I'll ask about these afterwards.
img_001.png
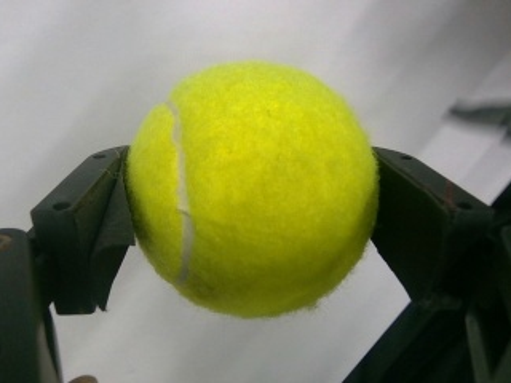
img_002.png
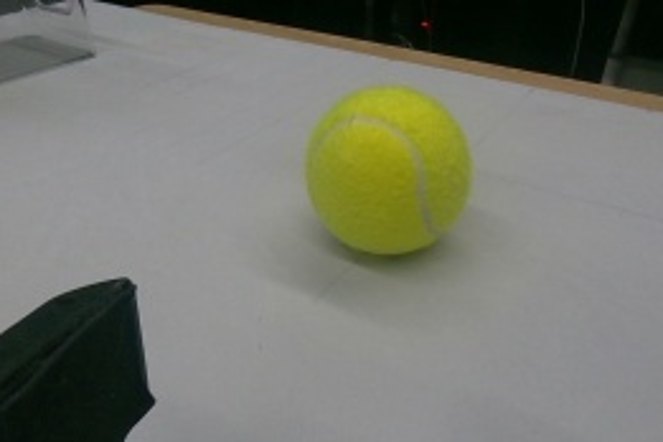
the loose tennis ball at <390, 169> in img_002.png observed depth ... 195 millimetres.
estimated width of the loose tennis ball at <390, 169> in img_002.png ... 65 millimetres.
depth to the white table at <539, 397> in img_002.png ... 178 millimetres.
